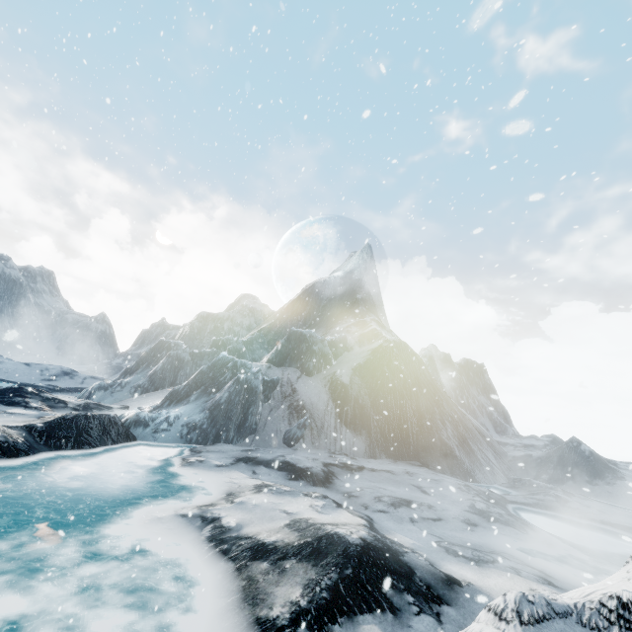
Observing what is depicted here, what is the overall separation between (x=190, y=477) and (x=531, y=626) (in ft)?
36.6

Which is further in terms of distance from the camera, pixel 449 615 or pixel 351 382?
pixel 351 382

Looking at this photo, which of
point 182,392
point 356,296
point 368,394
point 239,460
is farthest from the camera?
point 356,296

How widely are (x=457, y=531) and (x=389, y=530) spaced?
302 centimetres

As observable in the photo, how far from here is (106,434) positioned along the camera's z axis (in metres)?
15.0

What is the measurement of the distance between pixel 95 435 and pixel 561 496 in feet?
82.6

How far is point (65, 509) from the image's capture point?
327 inches

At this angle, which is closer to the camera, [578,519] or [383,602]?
[383,602]

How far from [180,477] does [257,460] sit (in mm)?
3865

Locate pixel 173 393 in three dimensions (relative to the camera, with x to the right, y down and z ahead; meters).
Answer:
(-10.09, 5.48, 22.34)

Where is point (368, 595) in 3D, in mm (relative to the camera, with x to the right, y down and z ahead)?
(918, 4866, 5492)

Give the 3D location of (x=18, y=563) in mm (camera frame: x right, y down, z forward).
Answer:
(-5418, 4501, 5750)

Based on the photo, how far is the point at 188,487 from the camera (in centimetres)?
1102

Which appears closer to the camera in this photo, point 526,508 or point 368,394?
point 526,508

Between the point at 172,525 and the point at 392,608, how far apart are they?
5331 millimetres

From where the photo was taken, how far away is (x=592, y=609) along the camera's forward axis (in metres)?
4.38

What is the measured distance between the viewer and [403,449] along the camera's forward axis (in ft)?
74.1

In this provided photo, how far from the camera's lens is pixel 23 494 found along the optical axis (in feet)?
28.9

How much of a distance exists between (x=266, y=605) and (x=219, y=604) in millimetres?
806

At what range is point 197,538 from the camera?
284 inches

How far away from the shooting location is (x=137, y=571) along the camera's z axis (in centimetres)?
604

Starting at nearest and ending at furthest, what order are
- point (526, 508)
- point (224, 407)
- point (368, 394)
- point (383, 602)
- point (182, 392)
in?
point (383, 602)
point (526, 508)
point (224, 407)
point (182, 392)
point (368, 394)

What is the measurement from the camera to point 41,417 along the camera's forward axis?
16109 millimetres
